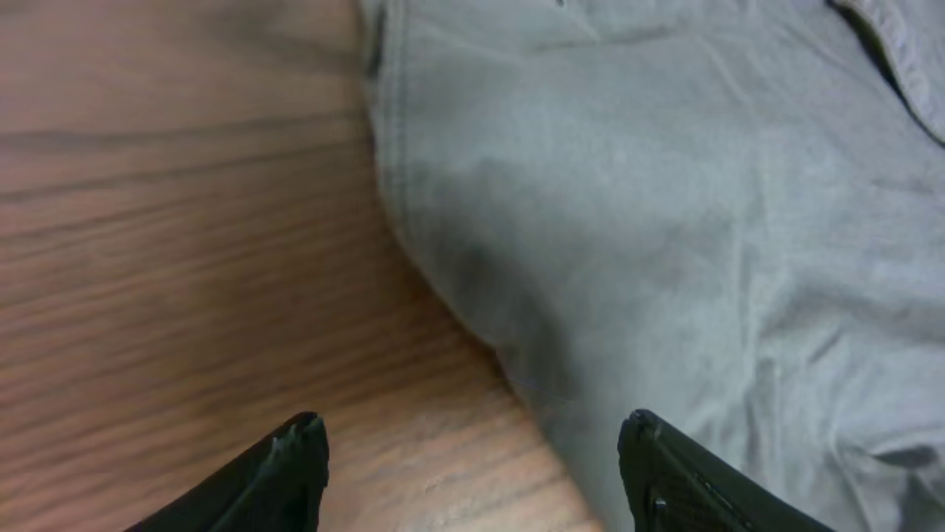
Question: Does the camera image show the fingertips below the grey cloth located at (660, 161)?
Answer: yes

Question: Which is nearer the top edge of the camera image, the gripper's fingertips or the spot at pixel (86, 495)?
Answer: the gripper's fingertips

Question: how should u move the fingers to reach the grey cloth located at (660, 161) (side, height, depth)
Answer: 2.8 inches to the right; 1.1 inches up; 4.5 inches forward

